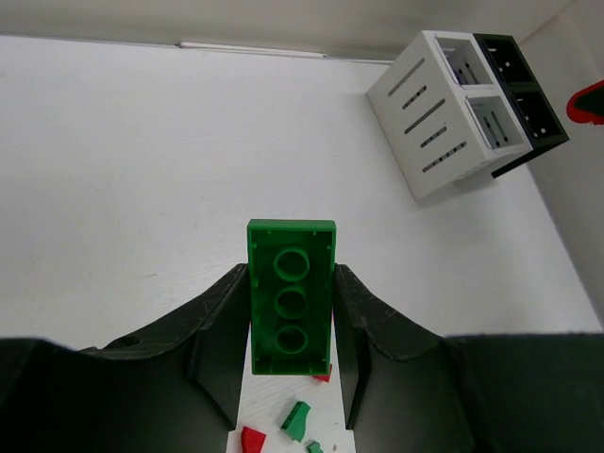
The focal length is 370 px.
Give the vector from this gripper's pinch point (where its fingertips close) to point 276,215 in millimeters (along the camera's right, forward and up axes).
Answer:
(-28, 285, 35)

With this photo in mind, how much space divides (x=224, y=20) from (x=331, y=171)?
24.1 centimetres

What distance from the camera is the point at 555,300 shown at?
24.20 inches

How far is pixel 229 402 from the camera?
0.343ft

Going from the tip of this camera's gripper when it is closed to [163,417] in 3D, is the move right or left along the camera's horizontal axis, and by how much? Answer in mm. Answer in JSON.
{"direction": "left", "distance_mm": 18}

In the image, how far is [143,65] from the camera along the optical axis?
0.424 meters

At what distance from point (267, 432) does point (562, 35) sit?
2.735 feet

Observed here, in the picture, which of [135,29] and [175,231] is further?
[135,29]

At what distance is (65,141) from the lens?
14.16 inches

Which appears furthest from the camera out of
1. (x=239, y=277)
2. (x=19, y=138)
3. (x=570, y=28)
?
(x=570, y=28)

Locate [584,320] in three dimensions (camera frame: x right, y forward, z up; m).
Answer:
(0.485, 0.633, -0.153)

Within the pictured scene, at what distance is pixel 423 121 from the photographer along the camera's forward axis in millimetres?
498

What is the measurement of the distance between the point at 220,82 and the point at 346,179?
20.5 cm

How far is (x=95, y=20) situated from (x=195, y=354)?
0.485 metres

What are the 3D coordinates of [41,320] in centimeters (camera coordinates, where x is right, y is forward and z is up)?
(-22.0, 30.5, -7.4)

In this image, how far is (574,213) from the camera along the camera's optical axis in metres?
0.716

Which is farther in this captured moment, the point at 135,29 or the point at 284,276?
the point at 135,29

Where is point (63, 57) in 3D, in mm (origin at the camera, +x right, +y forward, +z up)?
(-255, 387, 185)

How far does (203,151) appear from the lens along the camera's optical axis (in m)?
0.421

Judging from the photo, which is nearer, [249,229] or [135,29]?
[249,229]

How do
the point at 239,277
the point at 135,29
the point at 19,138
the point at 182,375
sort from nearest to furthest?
the point at 182,375 < the point at 239,277 < the point at 19,138 < the point at 135,29

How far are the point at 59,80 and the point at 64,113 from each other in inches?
1.56

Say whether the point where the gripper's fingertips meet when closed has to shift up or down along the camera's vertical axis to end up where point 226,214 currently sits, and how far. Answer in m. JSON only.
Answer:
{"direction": "up", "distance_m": 0.035}

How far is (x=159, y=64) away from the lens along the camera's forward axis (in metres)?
0.434

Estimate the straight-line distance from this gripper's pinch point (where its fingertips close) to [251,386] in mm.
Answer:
256

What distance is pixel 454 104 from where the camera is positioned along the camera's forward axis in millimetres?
454

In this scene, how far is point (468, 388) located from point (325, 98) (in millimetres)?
542
